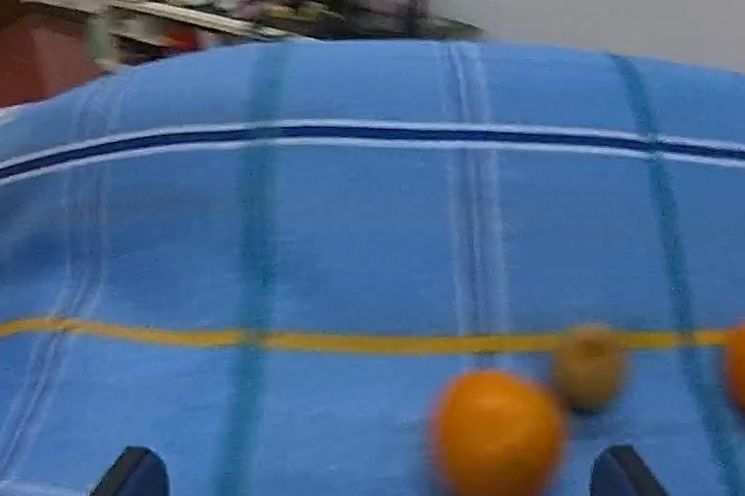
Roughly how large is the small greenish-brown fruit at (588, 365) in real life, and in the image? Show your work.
Real span ≈ 2.8 cm
Endpoints: (585, 413), (591, 325)
Apparent span = √((591 − 585)² + (413 − 325)²) = 88 px
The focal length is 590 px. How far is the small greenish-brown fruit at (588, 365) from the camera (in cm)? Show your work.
Depth = focal length × real span ÷ apparent span = 590 × 2.8 ÷ 88 = 18.8 cm
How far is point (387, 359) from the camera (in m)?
0.197
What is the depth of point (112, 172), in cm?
22.0
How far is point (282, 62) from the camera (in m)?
0.232
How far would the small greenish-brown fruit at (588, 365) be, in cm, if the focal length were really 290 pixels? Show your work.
Depth = focal length × real span ÷ apparent span = 290 × 2.8 ÷ 88 = 9.2 cm
